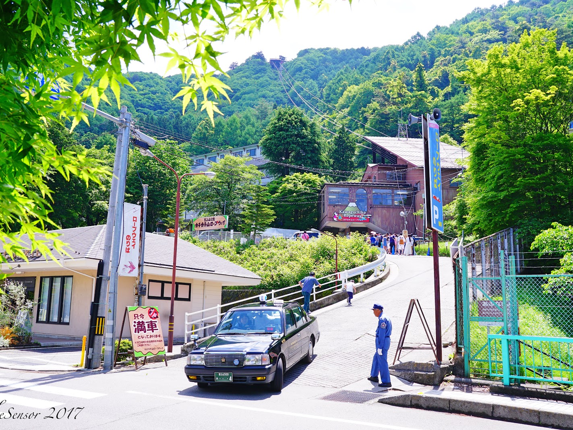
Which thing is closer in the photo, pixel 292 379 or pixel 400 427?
pixel 400 427

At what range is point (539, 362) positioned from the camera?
10008 mm

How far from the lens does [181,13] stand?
262cm

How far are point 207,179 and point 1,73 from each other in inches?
1880

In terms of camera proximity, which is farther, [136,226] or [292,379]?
[136,226]

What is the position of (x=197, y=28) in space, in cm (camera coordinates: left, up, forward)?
(53, 110, 267)

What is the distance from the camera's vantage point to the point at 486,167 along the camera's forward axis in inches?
868

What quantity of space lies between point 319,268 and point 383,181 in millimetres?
28988

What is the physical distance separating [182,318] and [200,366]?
500 inches

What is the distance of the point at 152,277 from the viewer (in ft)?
68.1

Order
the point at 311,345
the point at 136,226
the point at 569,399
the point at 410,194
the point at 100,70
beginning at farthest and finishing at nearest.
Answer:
the point at 410,194, the point at 136,226, the point at 311,345, the point at 569,399, the point at 100,70

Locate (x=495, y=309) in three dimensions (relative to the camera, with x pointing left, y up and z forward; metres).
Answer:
(-5.09, -2.31, 11.21)

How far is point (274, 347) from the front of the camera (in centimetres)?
978

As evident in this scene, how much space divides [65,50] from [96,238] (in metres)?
18.8

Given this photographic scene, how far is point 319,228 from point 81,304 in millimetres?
41477

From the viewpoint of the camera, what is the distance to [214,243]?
38442 mm

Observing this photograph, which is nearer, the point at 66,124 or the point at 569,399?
the point at 569,399

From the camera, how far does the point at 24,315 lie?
60.6ft

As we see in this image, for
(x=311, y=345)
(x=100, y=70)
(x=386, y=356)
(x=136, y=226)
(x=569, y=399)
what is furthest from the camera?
(x=136, y=226)

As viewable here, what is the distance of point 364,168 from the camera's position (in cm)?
7472

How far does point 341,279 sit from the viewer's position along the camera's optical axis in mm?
25476

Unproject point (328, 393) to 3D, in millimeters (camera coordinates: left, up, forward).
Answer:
(-879, -3762, 9583)

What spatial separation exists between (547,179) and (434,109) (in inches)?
449
